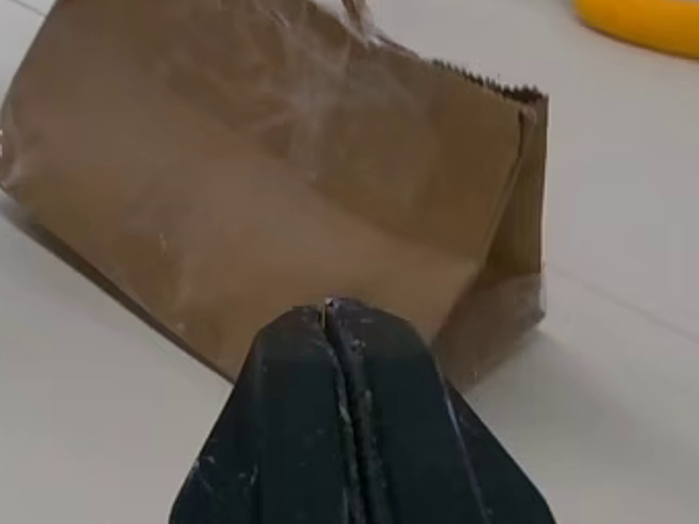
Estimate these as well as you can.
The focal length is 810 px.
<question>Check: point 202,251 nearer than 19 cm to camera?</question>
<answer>No.</answer>
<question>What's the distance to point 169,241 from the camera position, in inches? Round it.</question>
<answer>Approximately 11 in.</answer>
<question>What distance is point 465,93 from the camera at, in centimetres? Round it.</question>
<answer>Approximately 24 cm.</answer>
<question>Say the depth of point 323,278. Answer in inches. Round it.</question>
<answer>Approximately 10 in.</answer>
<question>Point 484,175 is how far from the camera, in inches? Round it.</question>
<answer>Approximately 10 in.</answer>
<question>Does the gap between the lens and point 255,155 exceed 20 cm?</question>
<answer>Yes.</answer>
